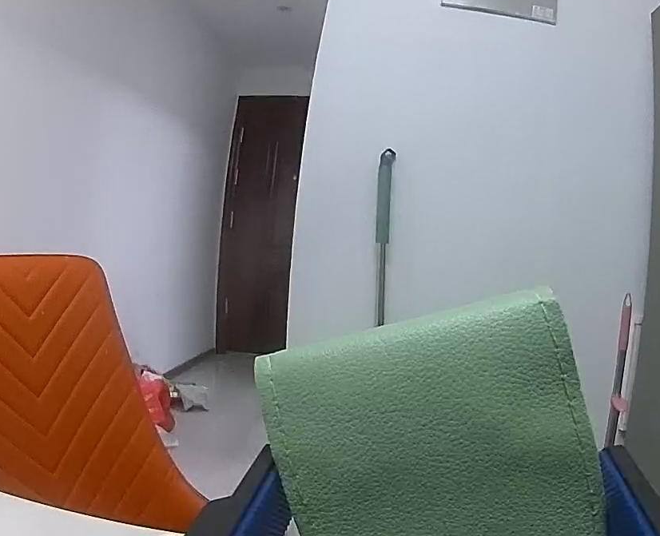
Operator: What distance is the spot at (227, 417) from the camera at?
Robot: 2627mm
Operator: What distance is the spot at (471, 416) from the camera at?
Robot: 97mm
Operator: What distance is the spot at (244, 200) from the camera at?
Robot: 4074mm
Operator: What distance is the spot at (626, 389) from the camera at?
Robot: 1138mm
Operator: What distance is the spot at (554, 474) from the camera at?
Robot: 90mm
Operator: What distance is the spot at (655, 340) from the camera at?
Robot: 1033mm
